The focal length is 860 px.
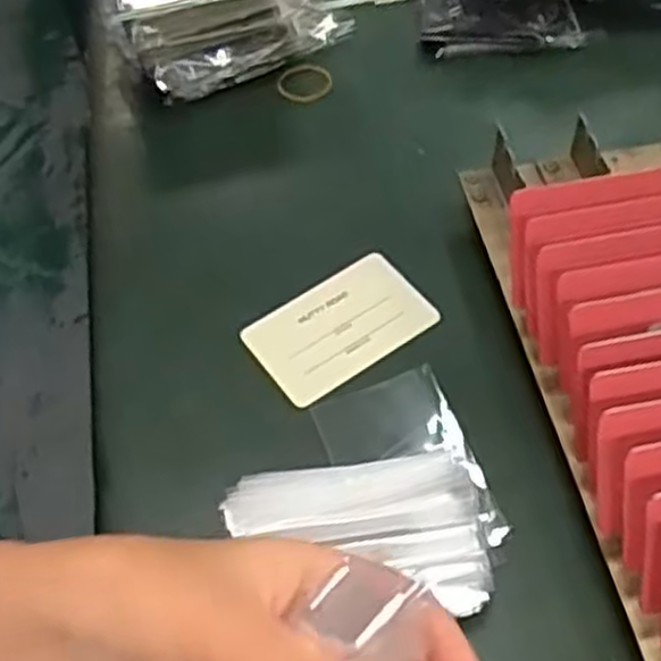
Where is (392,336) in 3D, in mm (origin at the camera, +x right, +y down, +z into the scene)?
(30, 3, 415)

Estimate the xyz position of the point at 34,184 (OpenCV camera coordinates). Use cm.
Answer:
(-53.8, -26.6, 157.4)

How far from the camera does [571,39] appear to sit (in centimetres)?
52.5

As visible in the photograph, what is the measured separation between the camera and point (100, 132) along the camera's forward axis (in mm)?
516

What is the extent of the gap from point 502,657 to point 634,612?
5.2 cm

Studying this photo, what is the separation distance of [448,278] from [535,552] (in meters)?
0.143

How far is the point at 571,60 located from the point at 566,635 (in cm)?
34.5

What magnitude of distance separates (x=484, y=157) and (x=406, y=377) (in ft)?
0.445

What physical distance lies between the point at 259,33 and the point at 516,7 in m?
0.161

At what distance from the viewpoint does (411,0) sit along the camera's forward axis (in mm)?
564

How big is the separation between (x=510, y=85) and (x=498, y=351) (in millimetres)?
194

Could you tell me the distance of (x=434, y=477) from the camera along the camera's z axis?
334 millimetres

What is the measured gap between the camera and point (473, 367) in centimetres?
39.2

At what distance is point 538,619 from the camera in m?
0.331

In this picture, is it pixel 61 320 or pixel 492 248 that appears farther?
pixel 61 320

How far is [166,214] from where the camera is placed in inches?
18.96

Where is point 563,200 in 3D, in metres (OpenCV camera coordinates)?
(0.093, -0.052, 0.343)

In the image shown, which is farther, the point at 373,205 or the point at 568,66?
the point at 568,66

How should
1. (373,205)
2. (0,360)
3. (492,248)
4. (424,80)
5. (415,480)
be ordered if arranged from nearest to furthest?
(415,480) < (492,248) < (373,205) < (424,80) < (0,360)

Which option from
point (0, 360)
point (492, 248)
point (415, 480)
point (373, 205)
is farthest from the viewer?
point (0, 360)

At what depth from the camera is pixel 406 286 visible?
1.414ft

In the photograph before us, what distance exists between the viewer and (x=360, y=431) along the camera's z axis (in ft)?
1.283

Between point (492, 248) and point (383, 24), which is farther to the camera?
point (383, 24)
